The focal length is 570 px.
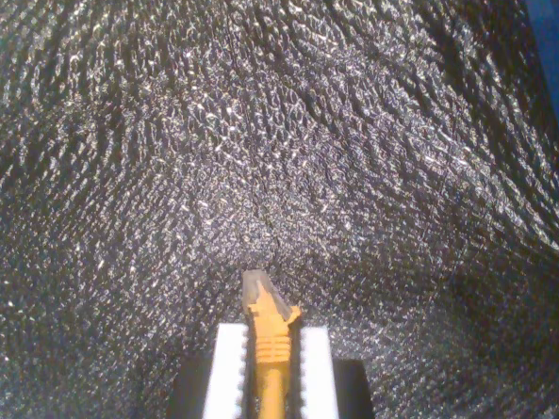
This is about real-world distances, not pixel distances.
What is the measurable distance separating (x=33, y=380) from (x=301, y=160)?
21.9 cm

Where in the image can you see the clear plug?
(257, 289)

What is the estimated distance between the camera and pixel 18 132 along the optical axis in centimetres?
39.0

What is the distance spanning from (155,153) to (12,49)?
12.7cm

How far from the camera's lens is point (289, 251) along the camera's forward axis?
37.7 cm

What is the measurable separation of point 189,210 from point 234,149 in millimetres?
52

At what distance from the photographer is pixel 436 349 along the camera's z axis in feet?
1.19

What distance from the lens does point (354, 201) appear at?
386 mm

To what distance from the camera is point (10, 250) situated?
0.37 meters

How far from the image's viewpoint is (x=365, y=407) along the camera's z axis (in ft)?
0.63

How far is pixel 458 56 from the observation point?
41.1 cm

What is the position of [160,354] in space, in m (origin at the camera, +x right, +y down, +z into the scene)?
(-0.074, 0.091, 0.359)

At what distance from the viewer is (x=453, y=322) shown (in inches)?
14.50

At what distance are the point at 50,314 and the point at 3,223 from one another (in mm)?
69

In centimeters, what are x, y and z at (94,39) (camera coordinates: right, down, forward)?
(-13.0, -12.0, 40.9)
